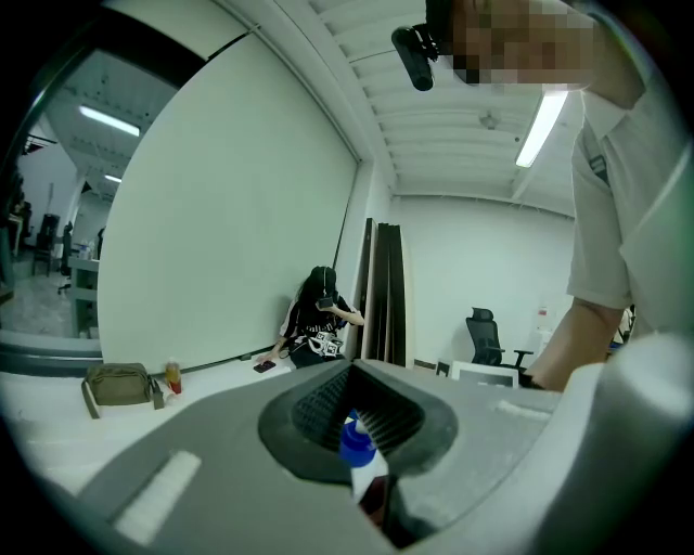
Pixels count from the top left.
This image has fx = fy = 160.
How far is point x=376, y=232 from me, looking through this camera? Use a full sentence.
Point x=376, y=232 sits 1.778 m from the camera.

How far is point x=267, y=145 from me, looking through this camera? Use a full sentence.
Point x=267, y=145 sits 0.777 m from the camera.

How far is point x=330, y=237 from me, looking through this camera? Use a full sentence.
Point x=330, y=237 sits 1.579 m from the camera.

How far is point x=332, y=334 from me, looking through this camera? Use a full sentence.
Point x=332, y=334 sits 1.149 m from the camera.

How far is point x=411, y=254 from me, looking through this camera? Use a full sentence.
Point x=411, y=254 sits 2.417 m from the camera.

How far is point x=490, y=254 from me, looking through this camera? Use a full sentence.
Point x=490, y=254 sits 1.931 m from the camera.

